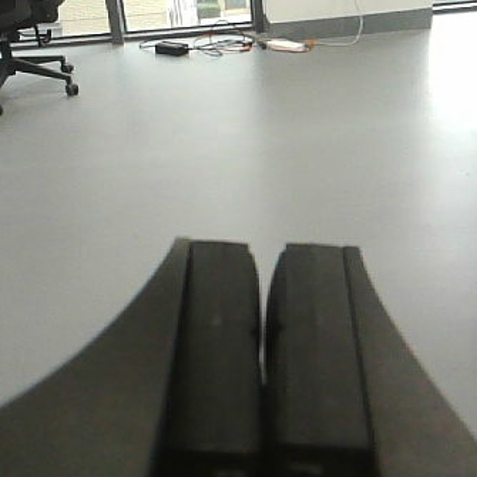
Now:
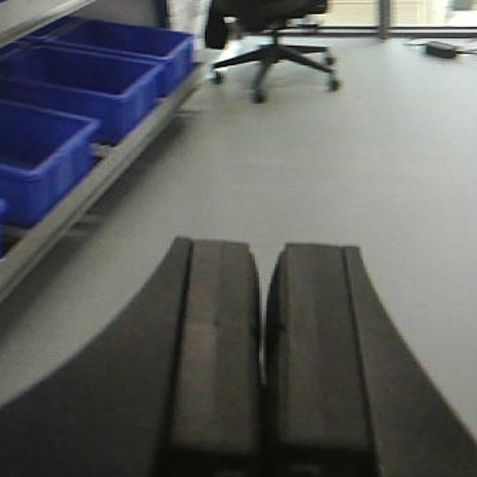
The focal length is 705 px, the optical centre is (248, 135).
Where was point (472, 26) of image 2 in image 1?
[196, 25]
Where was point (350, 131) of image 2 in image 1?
[96, 129]
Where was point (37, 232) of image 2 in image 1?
out of view
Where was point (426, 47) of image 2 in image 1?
[157, 48]
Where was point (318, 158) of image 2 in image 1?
[68, 157]
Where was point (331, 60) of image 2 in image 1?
[67, 68]
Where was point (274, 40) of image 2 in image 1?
[6, 54]
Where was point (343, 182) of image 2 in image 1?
[95, 175]
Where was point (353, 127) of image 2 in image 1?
[98, 125]
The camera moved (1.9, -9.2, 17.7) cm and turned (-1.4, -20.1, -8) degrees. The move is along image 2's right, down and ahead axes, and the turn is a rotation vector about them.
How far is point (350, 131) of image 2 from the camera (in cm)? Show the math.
Same point in image 1: (96, 129)
Lens distortion: small
With the camera's turn undone = (96, 129) rotated by (1.4, 20.1, 8) degrees = (349, 108)
Parallax in y = 108 - 131 = -23 px
Pixels from centre = 108 - 135 = -27 px
Depth = (focal length × move down - pixels from centre × move ahead) / parallax = (705 × (-9.2) - (-27) × 17.7) / (-23) = (-6486 - (-477.9)) / (-23) = -6008.1 / (-23) = 261.2 cm
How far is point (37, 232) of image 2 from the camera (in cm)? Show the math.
Same point in image 1: out of view, so can't triangulate
Depth ≈ 171.9 cm
